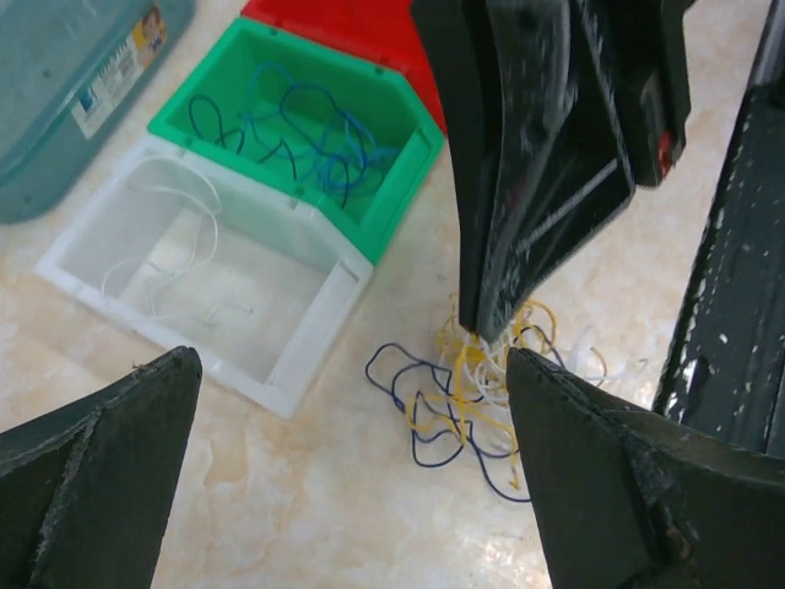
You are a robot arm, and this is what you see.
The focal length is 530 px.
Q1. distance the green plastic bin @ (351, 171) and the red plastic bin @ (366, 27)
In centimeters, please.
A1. 15.7 cm or so.

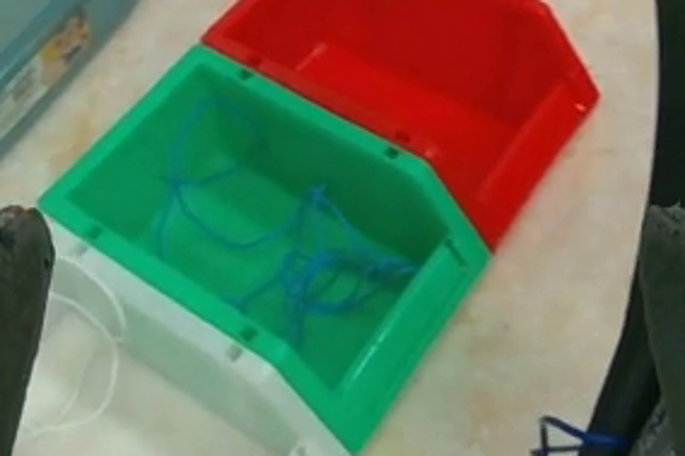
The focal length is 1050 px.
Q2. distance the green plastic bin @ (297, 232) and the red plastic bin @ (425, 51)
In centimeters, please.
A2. 13.3 cm or so.

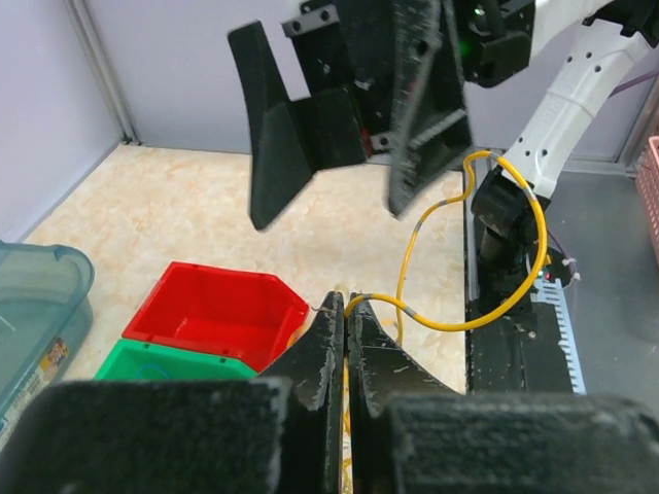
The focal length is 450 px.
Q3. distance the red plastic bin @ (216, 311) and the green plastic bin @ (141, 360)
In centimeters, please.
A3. 12.9 cm or so.

